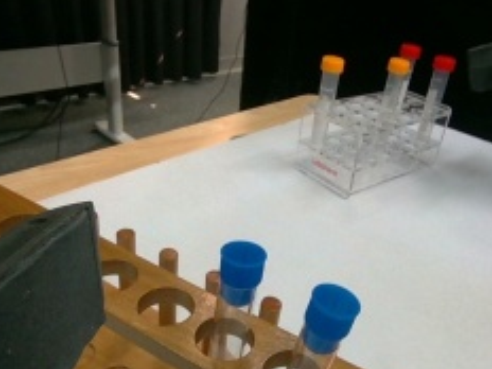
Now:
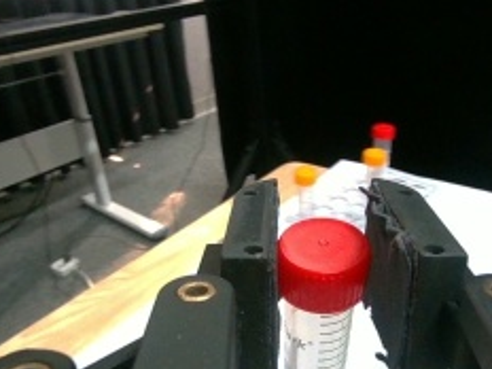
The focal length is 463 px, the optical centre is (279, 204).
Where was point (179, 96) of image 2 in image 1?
[206, 47]
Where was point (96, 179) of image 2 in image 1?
[112, 106]
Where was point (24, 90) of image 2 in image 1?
[57, 2]
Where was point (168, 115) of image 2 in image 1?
[192, 65]
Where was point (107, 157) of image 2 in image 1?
[125, 92]
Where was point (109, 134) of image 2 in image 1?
[131, 72]
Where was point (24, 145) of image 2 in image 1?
[49, 56]
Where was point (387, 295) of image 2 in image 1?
on the gripper
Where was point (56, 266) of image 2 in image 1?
hidden
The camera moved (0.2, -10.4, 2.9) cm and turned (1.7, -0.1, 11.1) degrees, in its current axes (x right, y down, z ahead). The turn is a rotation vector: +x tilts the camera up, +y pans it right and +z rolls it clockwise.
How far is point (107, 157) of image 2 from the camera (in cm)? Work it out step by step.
Same point in image 1: (125, 92)
Lens distortion: small
With the camera's turn undone = (125, 92) rotated by (-1.7, 0.1, -11.1) degrees = (110, 138)
Shift in y = 138 − 157 = -19 px
Pixels from centre = 138 − 204 = -66 px
Depth = (focal length × move down − pixels from centre × move ahead) ÷ shift = (463 × (-10.4) − (-66) × 2.9) ÷ (-19) = (-4815.2 − (-191.4)) ÷ (-19) = -4623.8 ÷ (-19) = 243.4 cm
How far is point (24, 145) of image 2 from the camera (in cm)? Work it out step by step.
Same point in image 1: (49, 56)
Lens distortion: small
With the camera's turn undone = (49, 56) rotated by (-1.7, 0.1, -11.1) degrees = (29, 117)
Shift in y = 117 − 145 = -28 px
Pixels from centre = 117 − 204 = -87 px
Depth = (focal length × move down − pixels from centre × move ahead) ÷ shift = (463 × (-10.4) − (-87) × 2.9) ÷ (-28) = (-4815.2 − (-252.3)) ÷ (-28) = -4562.9 ÷ (-28) = 163.0 cm
